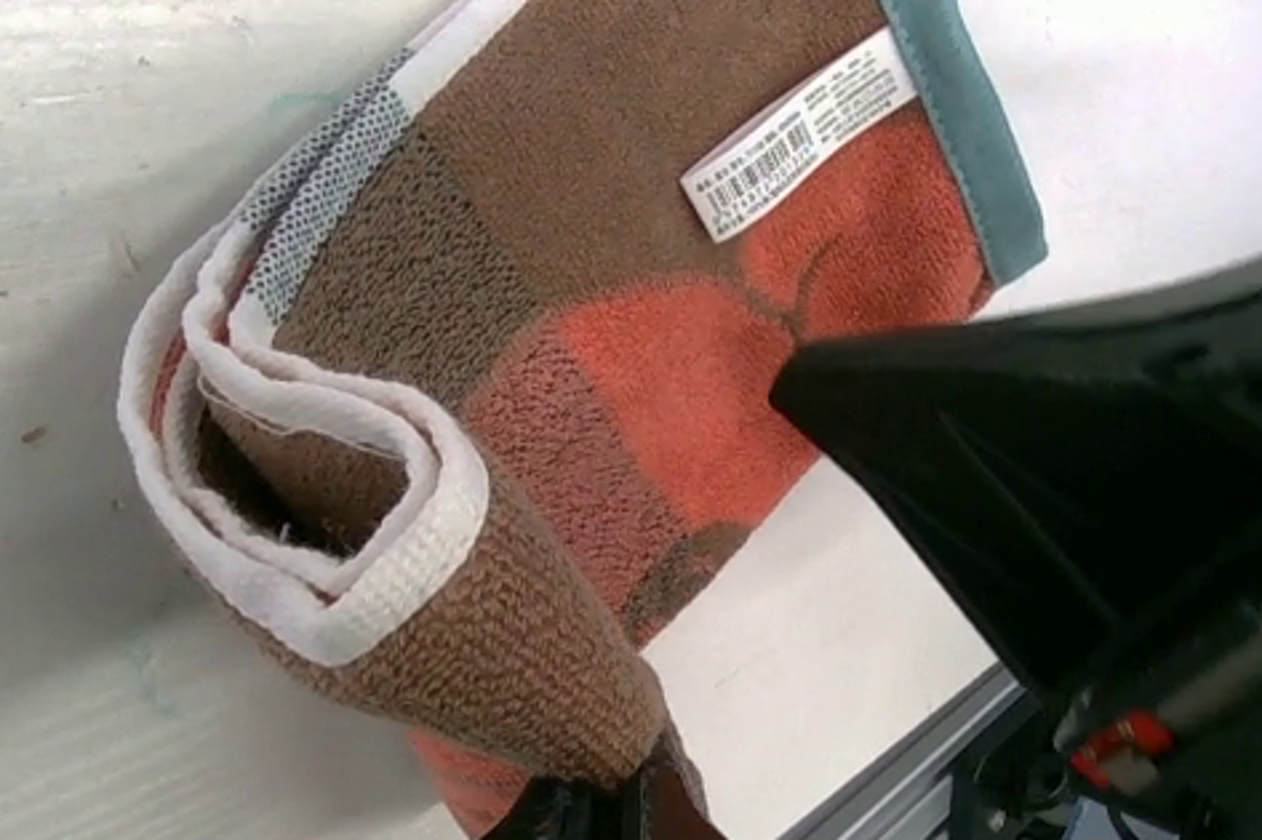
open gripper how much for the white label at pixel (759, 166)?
1.6 cm
